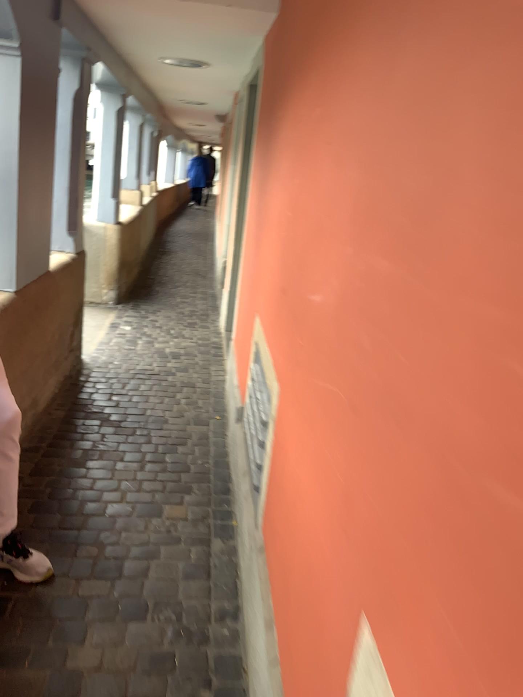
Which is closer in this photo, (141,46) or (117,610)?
(117,610)

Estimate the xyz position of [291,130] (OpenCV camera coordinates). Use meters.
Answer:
(0.09, -0.64, 1.78)

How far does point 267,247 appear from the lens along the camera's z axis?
230 centimetres

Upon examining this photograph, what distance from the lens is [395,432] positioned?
2.27 ft

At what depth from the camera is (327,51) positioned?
52.4 inches

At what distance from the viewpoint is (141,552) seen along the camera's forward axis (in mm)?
2041

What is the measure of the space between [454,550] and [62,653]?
4.80 ft

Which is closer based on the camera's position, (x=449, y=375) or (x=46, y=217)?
(x=449, y=375)

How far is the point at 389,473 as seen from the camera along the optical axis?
70 cm

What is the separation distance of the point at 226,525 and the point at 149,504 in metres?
0.33

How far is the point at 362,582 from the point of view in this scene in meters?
0.77

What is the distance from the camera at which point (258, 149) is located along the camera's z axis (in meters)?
2.68

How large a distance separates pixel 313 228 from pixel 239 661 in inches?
47.9

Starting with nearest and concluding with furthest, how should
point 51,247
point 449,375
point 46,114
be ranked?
1. point 449,375
2. point 46,114
3. point 51,247

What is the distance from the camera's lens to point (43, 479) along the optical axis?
96.3 inches

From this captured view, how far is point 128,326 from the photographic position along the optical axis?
4.73 m

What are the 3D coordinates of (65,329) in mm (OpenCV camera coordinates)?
(-1125, -66, 3361)

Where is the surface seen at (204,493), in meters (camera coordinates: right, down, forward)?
(-0.24, 0.64, 2.46)

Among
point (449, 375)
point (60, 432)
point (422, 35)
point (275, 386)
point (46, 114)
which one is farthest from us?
point (60, 432)

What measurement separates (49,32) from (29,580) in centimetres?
208

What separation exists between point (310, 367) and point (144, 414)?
6.98ft

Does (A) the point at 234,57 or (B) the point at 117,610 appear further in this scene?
(A) the point at 234,57

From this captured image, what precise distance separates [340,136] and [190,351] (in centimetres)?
325
